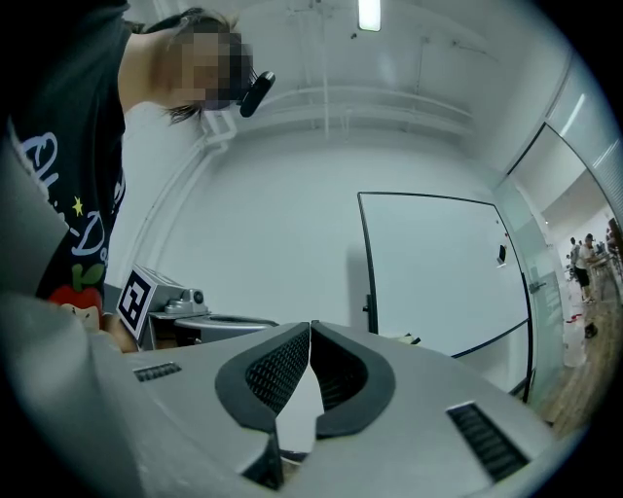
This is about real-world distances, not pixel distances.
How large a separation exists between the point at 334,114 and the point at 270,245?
1573 mm

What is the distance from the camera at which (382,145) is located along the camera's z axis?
4.242ft

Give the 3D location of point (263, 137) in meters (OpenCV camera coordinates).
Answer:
(-0.642, -1.434, 1.610)

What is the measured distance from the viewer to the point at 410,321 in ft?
1.44

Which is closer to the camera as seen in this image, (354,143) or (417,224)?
(417,224)

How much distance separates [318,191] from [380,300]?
88.5 cm

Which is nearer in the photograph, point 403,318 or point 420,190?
point 403,318

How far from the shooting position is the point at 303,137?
1.48m

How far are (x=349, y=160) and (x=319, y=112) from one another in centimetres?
74.3

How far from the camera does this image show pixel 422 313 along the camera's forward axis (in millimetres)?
443

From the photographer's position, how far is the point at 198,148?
40.01 inches

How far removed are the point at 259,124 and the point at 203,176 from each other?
892 mm

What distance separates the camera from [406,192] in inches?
39.68

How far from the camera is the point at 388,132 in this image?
140.9 cm

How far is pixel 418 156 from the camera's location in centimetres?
119.2

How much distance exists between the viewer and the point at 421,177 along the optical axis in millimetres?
1063

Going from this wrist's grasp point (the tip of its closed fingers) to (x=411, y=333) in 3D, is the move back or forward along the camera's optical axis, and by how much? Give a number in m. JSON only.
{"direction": "forward", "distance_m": 0.317}

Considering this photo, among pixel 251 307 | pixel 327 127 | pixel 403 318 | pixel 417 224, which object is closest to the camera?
pixel 403 318

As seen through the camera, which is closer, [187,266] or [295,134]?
[187,266]

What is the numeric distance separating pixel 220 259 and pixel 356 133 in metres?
1.88

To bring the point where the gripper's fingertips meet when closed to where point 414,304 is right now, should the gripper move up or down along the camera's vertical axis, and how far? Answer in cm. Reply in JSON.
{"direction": "down", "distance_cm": 15.9}

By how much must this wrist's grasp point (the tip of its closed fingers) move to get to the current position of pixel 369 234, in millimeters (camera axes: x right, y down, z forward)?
(241, -105, 479)

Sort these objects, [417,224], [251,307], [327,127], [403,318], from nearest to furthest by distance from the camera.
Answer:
[403,318] → [417,224] → [251,307] → [327,127]

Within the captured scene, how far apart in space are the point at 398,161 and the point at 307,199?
973 mm

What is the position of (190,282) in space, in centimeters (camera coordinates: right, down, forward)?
(-89.0, 25.6, 87.9)

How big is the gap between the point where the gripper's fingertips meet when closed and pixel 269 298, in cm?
77.1

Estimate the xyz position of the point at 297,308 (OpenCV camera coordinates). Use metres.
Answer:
(-0.083, 0.332, 0.762)
